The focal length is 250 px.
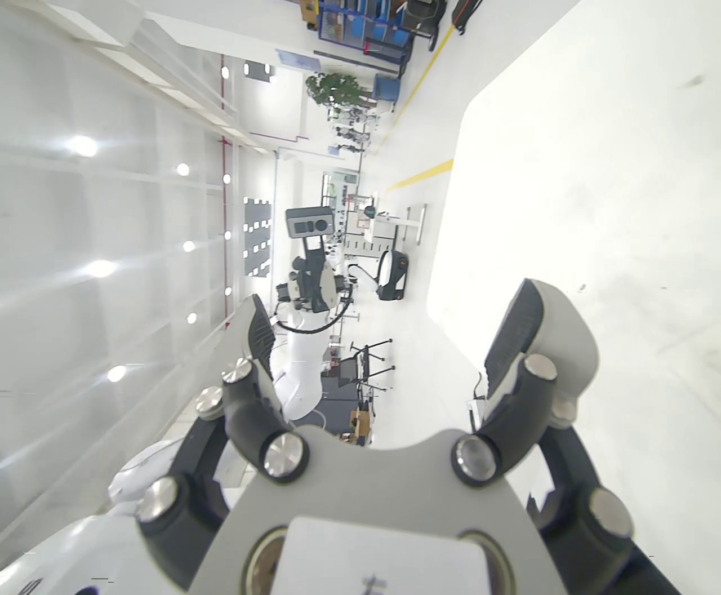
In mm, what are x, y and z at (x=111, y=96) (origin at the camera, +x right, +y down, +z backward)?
(-4891, -3291, -4502)

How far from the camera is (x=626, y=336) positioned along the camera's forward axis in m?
0.254

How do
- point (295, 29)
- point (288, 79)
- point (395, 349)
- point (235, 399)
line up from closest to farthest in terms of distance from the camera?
1. point (235, 399)
2. point (395, 349)
3. point (295, 29)
4. point (288, 79)

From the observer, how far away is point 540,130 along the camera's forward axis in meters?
0.394

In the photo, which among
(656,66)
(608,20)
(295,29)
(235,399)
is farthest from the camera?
(295,29)

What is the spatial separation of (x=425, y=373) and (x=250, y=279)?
7.494m

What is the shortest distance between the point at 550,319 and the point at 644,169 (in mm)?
298

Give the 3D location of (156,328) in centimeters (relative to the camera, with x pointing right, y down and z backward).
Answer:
(-515.2, 113.6, -573.3)

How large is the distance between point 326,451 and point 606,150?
405 millimetres

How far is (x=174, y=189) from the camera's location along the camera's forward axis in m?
6.027

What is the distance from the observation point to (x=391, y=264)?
3319mm

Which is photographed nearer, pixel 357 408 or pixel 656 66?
pixel 656 66

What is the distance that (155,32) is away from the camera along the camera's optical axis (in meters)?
4.615

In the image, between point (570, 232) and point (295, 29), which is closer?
point (570, 232)

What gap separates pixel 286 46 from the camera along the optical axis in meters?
4.113

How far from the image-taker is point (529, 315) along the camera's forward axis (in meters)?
0.086

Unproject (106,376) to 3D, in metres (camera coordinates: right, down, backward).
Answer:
(-5.247, 1.854, -4.764)

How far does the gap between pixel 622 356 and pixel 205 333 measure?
359.99 inches

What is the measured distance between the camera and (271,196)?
7736mm

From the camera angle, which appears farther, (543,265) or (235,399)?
(543,265)

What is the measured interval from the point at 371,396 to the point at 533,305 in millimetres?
5217

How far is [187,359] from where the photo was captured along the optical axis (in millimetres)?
6760

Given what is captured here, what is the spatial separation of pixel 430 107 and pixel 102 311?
21.550ft
